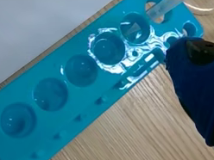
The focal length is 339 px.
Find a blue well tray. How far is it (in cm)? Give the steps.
Position in the image: (72, 112)
Edge pixels: (57, 47), (105, 110)
Span in pixels = √((105 − 57)² + (110 − 47)²) = 79 px
Real span ≈ 4.8 cm
Distance = focal length × real span ÷ span in pixels = 339 × 4.8 ÷ 79 = 20.6 cm
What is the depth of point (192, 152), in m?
0.276
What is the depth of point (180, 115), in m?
0.282
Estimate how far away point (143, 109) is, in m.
0.275
